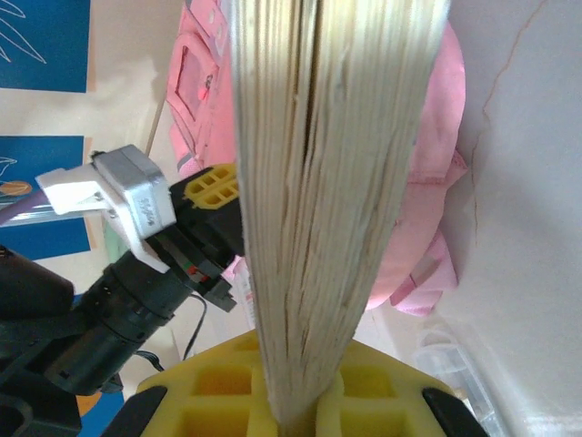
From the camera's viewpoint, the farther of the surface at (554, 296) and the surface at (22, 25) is the surface at (22, 25).
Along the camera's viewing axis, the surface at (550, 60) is 18.9 centimetres out.
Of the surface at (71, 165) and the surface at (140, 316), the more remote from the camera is the surface at (71, 165).
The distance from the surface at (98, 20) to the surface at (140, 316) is 52.3 centimetres.
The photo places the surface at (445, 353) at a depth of 26.2 centimetres.
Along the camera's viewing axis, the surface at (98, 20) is 54.9 centimetres out.
